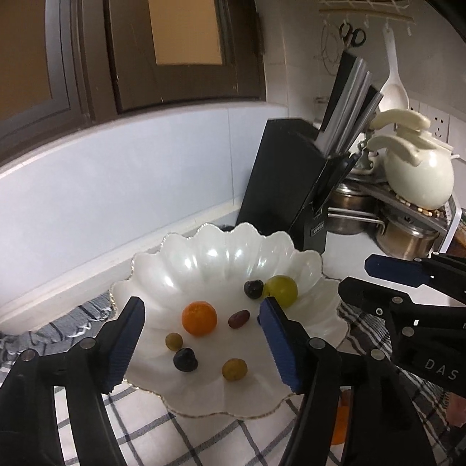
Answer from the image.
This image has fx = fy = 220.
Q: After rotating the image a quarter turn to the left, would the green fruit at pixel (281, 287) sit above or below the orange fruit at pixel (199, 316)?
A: above
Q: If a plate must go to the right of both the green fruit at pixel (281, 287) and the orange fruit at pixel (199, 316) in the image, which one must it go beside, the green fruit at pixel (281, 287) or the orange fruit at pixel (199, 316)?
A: the green fruit
